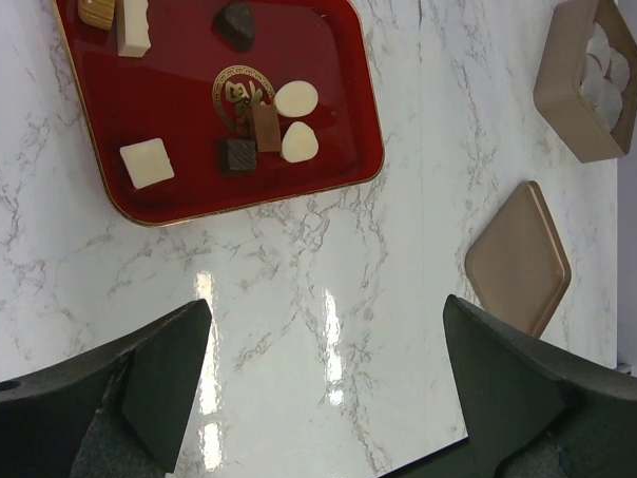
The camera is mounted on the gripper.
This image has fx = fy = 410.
To extend this photo's scene beyond the gripper, continuing away from the chocolate at column 236, row 153, should I add canvas on the left or right edge? right
Does the part of the red tray at column 169, row 94 lie within pixel columns width / 2 to width? no
